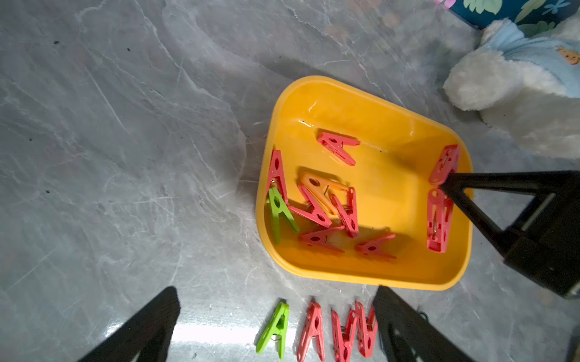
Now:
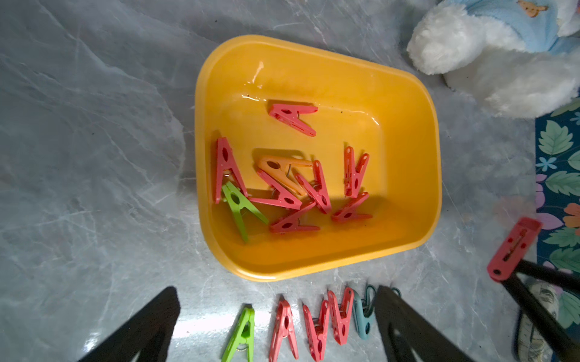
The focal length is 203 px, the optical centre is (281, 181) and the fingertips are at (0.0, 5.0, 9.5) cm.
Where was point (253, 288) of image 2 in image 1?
[289, 285]
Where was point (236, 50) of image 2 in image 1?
[306, 86]
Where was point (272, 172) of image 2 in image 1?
[312, 188]
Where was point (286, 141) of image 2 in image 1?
[328, 165]
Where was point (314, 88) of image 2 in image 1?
[360, 125]
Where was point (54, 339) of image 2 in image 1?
[133, 296]
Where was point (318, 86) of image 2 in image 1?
[364, 125]
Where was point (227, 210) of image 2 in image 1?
[269, 210]
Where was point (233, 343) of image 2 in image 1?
[268, 332]
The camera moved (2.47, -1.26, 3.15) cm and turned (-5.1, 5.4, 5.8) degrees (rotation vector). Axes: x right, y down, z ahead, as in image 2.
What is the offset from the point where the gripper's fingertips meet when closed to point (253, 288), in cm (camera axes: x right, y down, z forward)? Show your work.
Match in image 1: (289, 285)
Lens distortion: small
With the camera's turn undone = (289, 285) rotated by (5.1, -5.4, -5.8) degrees = (279, 263)
Shift in x = 279 - 253 = 26 px
Pixels from centre = 279 - 281 = -2 px
Depth = (focal length * move right - pixels from centre * move ahead) / shift = (203 * 2.47 - (-2) * 3.15) / 26 = (501.41 - (-6.3)) / 26 = 507.71 / 26 = 19.5 cm
Right of the camera: about -2.6 cm
Down from the camera: about 9.6 cm
From the fingertips = (right, down, depth) - fingertips = (-2.6, 9.6, 19.5) - (0.0, 5.0, 9.5) = (-2.6, 4.6, 10.0) cm
Between the fingers? no
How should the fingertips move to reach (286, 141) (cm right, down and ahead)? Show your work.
Match in image 1: (328, 165)
Lens distortion: small
With the camera's turn undone = (328, 165) rotated by (5.1, -5.4, -5.8) degrees = (306, 143)
Shift in x = 306 - 286 = 20 px
Pixels from centre = 306 - 281 = 25 px
Depth = (focal length * move right - pixels from centre * move ahead) / shift = (203 * 2.47 - 25 * 3.15) / 20 = (501.41 - 78.75) / 20 = 422.66 / 20 = 21.1 cm
Right of the camera: about 0.6 cm
Down from the camera: about -3.9 cm
From the fingertips = (right, down, depth) - fingertips = (0.6, -3.9, 21.1) - (0.0, 5.0, 9.5) = (0.6, -8.9, 11.6) cm
Between the fingers? no
